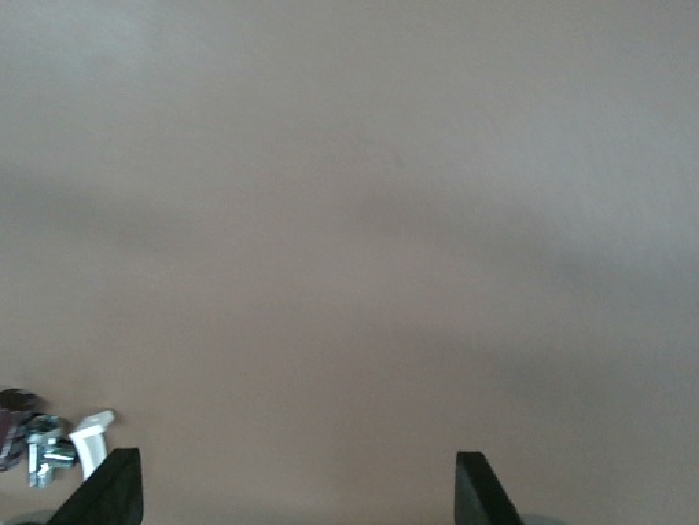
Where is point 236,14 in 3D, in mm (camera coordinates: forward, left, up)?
(361, 76, 167)

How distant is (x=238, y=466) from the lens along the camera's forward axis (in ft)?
1.469

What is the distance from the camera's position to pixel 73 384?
1.374ft

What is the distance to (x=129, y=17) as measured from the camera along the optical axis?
356mm

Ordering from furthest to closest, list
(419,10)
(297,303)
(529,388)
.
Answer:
(529,388) → (297,303) → (419,10)

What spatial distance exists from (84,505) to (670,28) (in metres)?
0.447

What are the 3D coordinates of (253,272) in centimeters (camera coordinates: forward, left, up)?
(40.6, 7.4, -0.8)

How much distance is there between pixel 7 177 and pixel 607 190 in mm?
444

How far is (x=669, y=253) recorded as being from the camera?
425mm

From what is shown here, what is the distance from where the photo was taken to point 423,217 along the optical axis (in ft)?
1.327

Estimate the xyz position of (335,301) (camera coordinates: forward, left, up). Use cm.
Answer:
(41.6, 1.1, -3.1)

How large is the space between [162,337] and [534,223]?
0.302 meters

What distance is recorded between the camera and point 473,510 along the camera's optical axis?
131 mm

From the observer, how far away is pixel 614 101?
392 mm

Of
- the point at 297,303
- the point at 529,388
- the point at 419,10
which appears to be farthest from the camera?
the point at 529,388

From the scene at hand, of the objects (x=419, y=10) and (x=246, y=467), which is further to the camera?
(x=246, y=467)

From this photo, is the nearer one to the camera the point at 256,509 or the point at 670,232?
the point at 670,232

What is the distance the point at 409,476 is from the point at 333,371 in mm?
122

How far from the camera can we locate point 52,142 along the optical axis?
372 millimetres

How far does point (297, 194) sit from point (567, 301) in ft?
0.757

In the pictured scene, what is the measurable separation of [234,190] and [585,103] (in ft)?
0.861

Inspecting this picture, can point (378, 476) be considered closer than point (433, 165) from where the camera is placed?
No

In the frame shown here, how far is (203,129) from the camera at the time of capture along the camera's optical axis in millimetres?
378
